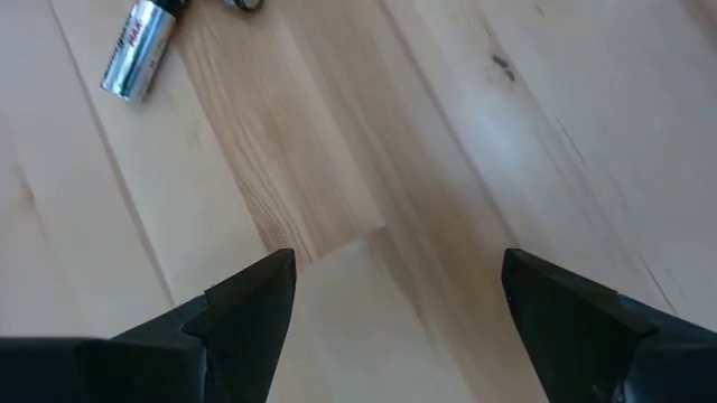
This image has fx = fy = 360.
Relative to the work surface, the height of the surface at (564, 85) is 0.0 centimetres.
